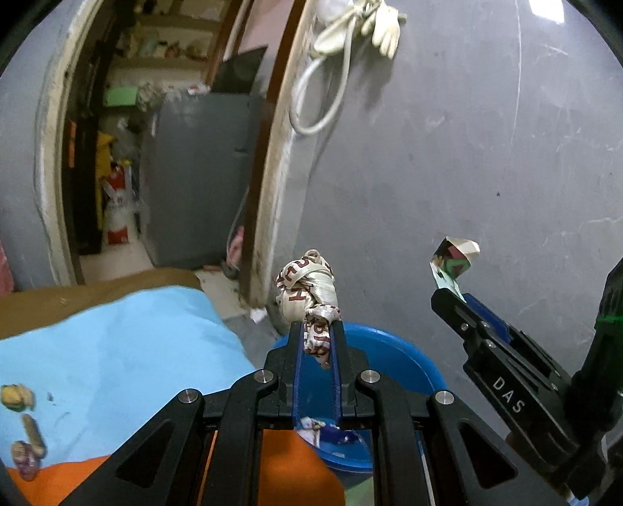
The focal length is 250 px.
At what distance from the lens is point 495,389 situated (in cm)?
6.9

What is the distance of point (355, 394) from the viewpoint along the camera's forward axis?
0.068 meters

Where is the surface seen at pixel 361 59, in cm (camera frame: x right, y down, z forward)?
(15.5, -62.2, 59.0)

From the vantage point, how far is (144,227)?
1124mm

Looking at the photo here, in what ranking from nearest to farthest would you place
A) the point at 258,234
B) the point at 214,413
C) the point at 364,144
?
1. the point at 214,413
2. the point at 364,144
3. the point at 258,234

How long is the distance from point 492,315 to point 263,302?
93.7cm

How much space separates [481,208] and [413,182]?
0.606 feet

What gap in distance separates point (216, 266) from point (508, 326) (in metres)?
1.254

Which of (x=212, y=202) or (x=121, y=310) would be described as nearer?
(x=121, y=310)

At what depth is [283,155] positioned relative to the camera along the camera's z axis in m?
0.760

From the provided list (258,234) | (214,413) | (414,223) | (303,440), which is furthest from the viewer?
(258,234)

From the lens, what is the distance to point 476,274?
470 mm

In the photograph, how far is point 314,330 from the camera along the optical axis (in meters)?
0.111

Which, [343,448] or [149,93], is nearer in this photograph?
[343,448]

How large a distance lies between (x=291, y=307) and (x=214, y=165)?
1035 mm

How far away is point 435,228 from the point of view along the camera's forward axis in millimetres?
538

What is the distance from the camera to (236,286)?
111.7cm

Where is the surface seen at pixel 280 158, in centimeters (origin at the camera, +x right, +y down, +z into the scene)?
(-10.0, -31.0, 76.1)

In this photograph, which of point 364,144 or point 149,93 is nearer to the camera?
point 364,144

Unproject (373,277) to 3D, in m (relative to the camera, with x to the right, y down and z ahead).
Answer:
(0.181, 0.071, 0.700)

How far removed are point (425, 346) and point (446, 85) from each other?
69.4cm

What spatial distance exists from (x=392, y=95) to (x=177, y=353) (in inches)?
28.60

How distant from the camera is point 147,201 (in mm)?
951
